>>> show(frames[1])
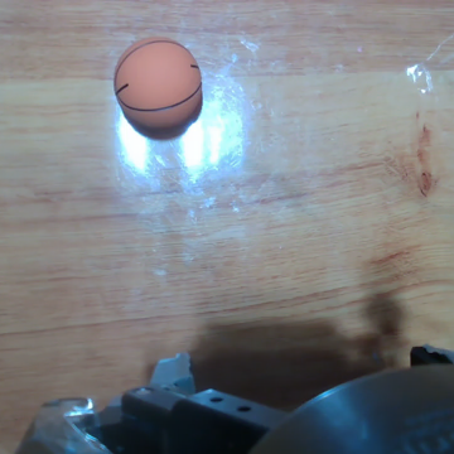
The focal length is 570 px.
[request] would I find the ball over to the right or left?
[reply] left
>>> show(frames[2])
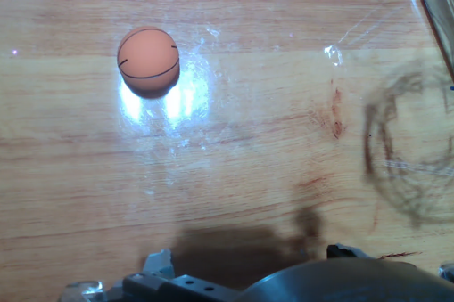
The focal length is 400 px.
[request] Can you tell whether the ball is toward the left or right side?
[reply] left
